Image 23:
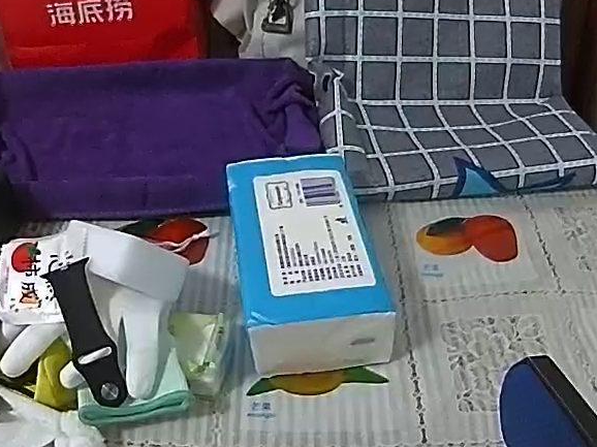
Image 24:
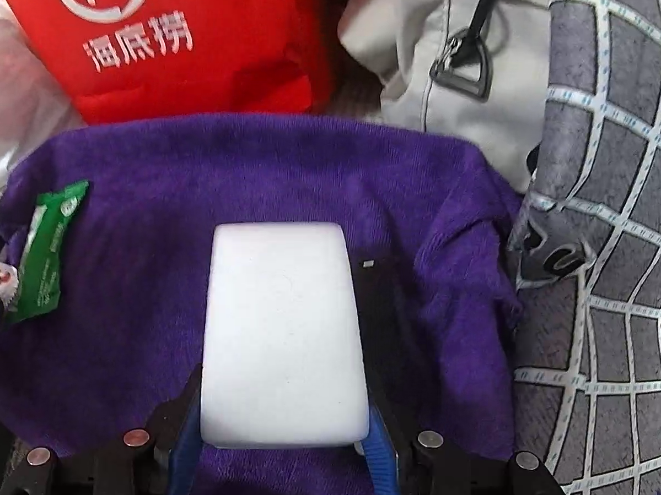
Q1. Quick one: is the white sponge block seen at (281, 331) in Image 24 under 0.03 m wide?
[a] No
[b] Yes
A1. [a]

